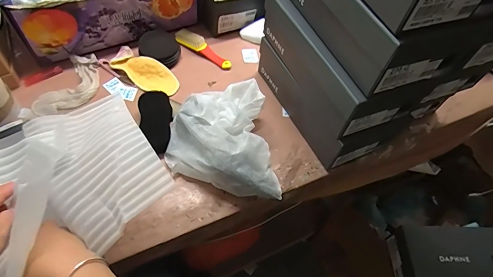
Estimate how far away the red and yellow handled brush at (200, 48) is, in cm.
76.2
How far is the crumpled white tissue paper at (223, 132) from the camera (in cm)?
58.1
